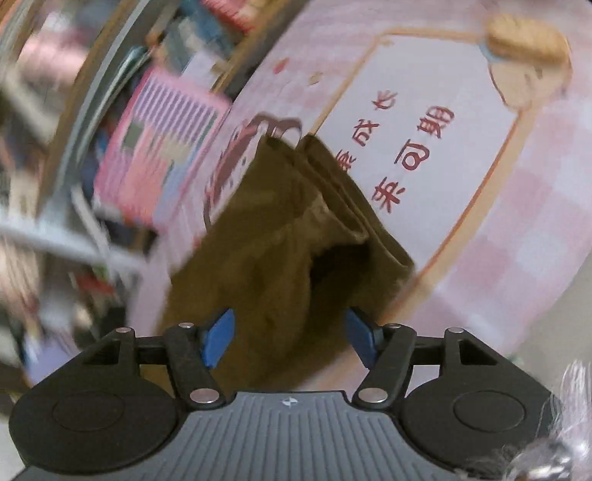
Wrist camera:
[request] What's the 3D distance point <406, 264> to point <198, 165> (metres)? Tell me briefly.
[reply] They're about 0.488 meters apart.
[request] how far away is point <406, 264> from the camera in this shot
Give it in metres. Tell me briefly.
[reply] About 0.181 meters.
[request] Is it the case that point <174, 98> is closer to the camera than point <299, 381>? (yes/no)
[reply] no
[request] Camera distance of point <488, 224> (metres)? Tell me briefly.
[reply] Around 0.147 meters.
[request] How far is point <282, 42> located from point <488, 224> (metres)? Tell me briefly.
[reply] Somewhere around 0.506 meters.
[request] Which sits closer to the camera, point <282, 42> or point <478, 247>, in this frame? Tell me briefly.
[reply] I'd say point <478, 247>.
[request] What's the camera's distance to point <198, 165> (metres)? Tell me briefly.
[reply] It's roughly 0.548 meters from the lens.
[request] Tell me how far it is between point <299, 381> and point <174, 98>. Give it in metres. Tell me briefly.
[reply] I'd say 0.556 meters.
